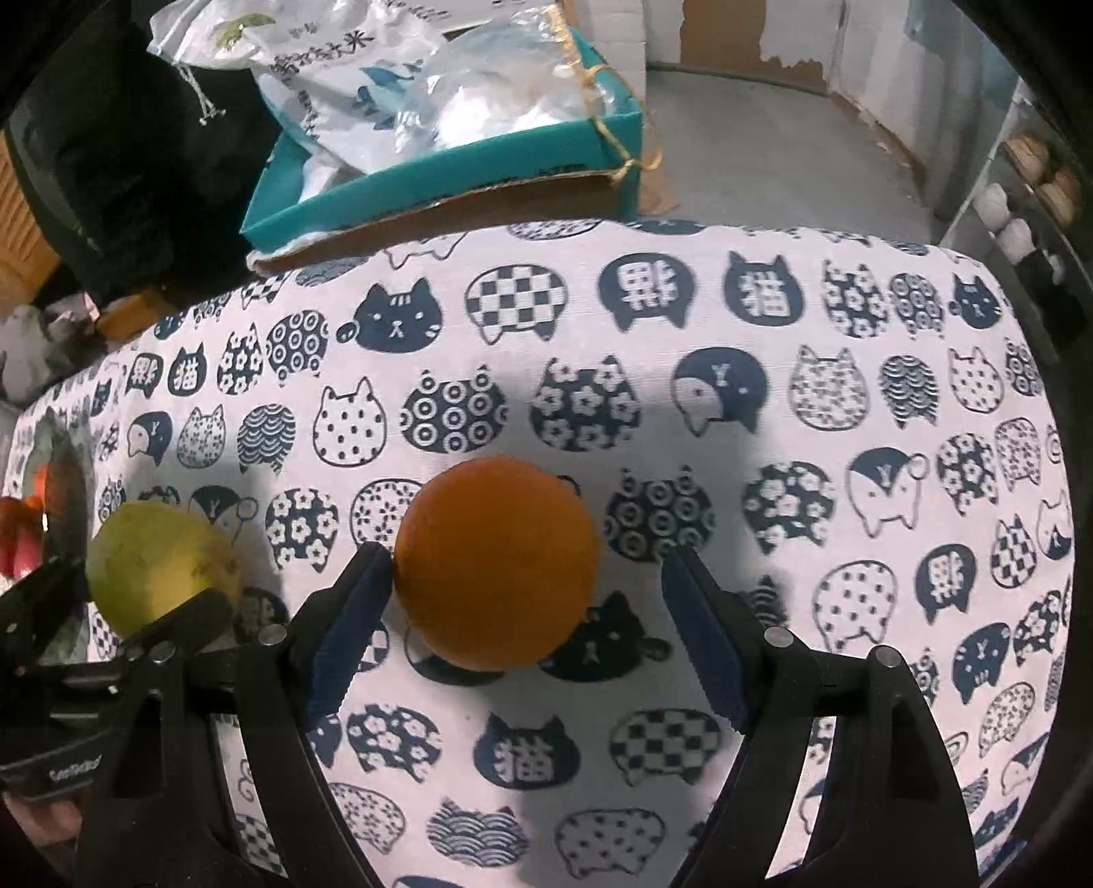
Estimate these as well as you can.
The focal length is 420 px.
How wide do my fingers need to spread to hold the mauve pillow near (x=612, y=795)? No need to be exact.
Not visible
